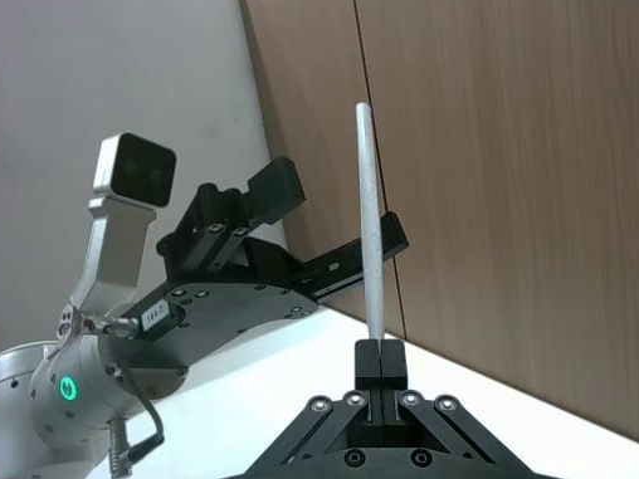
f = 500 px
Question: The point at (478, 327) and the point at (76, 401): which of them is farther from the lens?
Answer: The point at (478, 327)

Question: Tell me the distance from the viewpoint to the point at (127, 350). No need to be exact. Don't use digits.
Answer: Ten inches

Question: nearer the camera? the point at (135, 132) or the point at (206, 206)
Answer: The point at (206, 206)

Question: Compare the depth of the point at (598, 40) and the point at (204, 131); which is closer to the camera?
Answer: The point at (598, 40)

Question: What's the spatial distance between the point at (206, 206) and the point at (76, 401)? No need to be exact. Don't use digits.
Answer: Six inches

